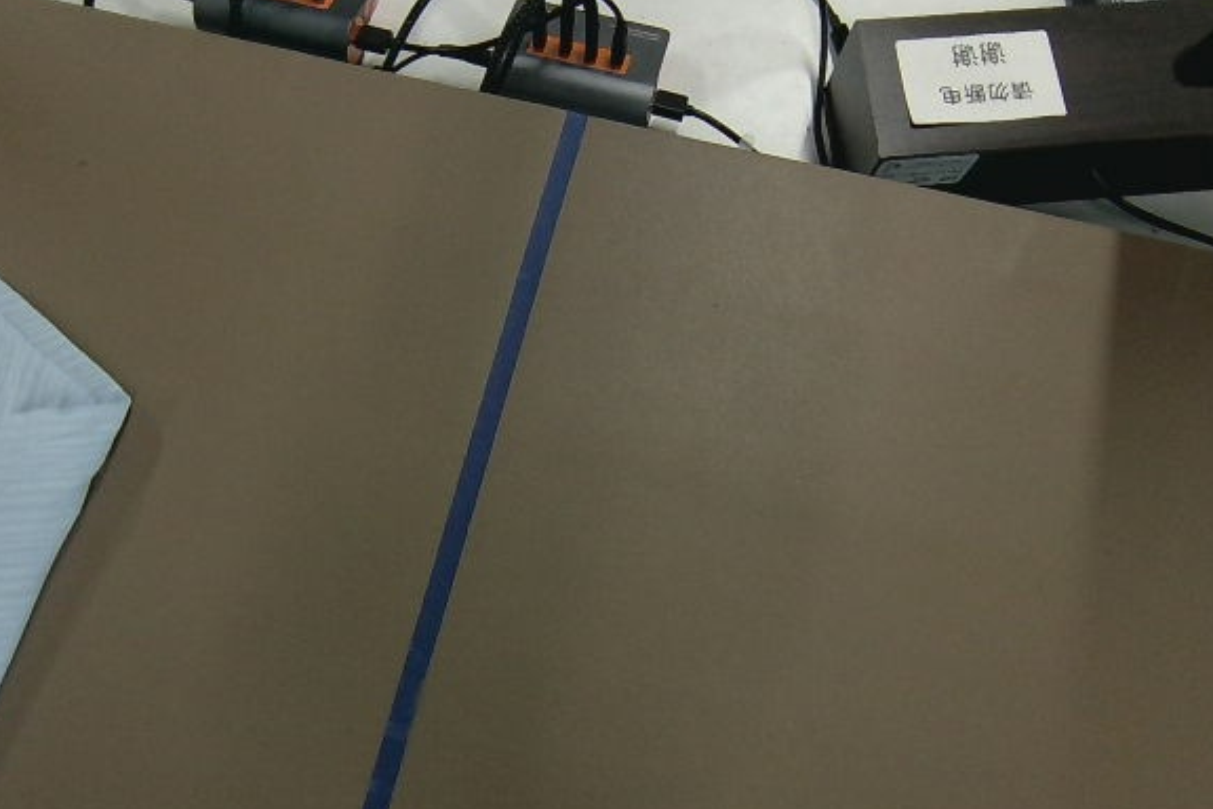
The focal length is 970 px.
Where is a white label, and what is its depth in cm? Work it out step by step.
Location: (965, 79)
Edge pixels: (903, 85), (1056, 71)
Size in the image = sqrt((1056 - 903)^2 + (85 - 71)^2) = 154 px
True size: about 8.0 cm
Depth = focal length * true size / size in the image = 970 * 8.0 / 154 = 50.4 cm
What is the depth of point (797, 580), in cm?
40.3
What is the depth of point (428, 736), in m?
0.387
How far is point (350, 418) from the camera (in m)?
0.419
